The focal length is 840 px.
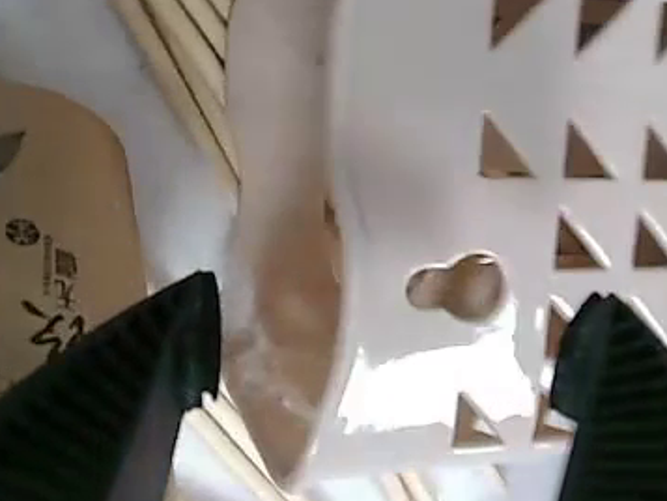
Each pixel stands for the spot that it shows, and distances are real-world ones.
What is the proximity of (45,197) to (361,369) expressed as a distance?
61 millimetres

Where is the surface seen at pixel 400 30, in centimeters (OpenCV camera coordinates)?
(1.1, -3.6, 13.7)

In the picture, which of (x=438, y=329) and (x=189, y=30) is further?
(x=189, y=30)

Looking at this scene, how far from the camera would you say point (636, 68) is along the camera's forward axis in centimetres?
15.3

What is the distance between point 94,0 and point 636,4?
117 mm

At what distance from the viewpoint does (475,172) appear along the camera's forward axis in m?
0.146

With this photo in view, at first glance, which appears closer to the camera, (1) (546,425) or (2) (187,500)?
(1) (546,425)

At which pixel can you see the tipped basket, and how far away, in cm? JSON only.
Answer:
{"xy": [619, 109], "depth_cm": 15.3}

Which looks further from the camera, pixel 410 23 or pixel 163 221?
pixel 163 221

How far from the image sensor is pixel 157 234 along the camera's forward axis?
210 mm

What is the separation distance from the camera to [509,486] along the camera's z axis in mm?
262

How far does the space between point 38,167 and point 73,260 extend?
0.020m

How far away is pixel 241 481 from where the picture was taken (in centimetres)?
23.6

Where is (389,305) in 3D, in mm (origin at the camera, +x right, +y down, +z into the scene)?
(9, 9, 145)

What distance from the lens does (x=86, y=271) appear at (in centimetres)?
13.6

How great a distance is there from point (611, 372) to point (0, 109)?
11.1cm

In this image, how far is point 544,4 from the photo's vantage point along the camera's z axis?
145mm

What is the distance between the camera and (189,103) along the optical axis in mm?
200
